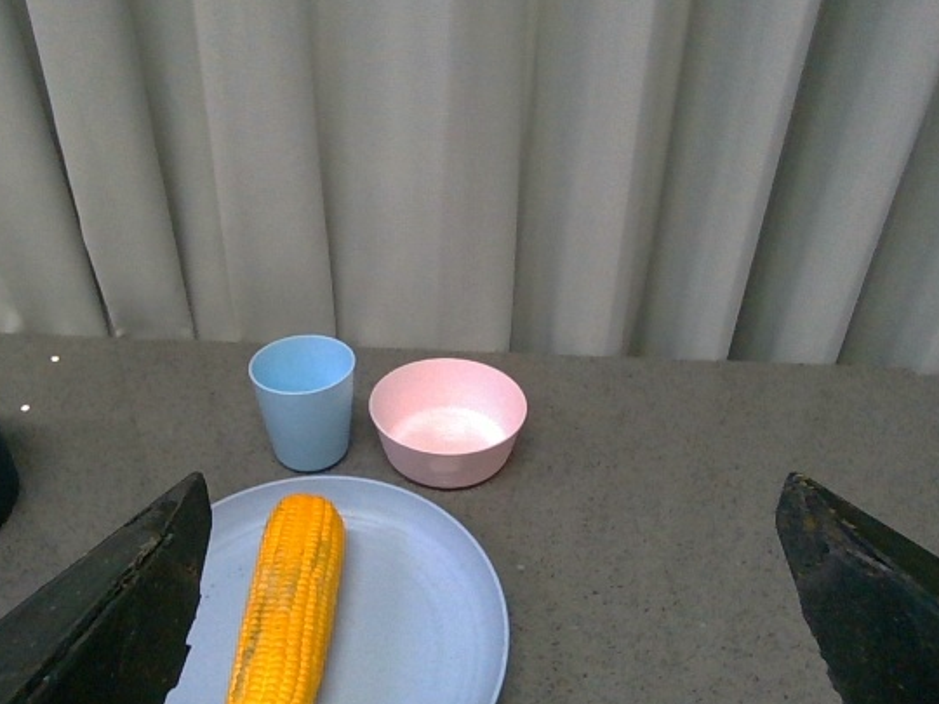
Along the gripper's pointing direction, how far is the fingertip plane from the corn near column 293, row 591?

Approx. 17.9 cm.

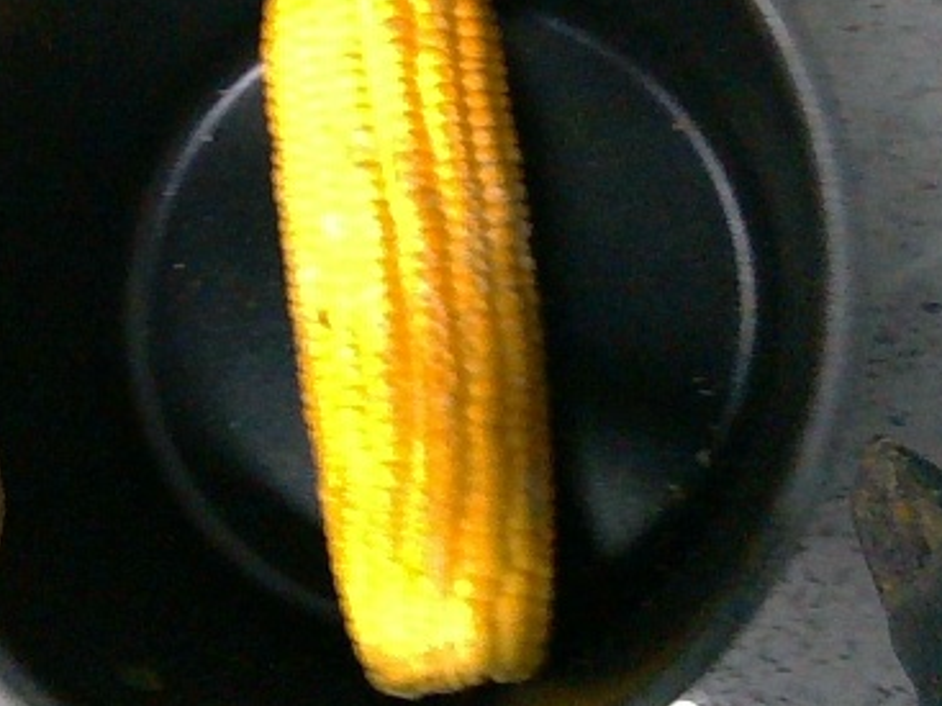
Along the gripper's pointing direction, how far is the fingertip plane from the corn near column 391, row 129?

Approx. 10.8 cm.

